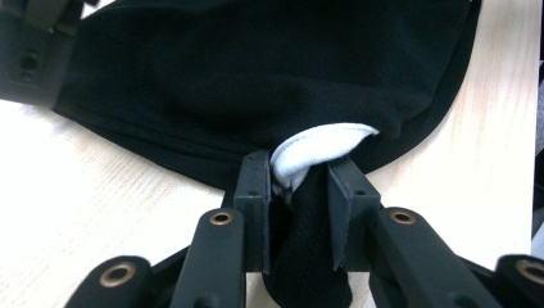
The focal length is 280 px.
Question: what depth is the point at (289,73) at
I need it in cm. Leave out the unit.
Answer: 14.4

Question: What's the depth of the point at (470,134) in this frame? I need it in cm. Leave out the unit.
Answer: 14.2

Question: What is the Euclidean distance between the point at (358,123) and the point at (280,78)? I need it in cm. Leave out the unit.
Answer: 4.6

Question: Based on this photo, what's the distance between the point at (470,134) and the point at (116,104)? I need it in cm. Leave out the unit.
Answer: 17.9

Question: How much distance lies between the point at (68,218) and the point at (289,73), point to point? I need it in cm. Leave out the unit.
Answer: 12.1

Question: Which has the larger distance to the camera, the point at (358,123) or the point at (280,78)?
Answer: point at (280,78)

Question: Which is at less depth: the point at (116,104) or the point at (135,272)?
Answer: point at (135,272)

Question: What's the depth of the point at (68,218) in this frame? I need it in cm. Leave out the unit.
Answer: 11.8

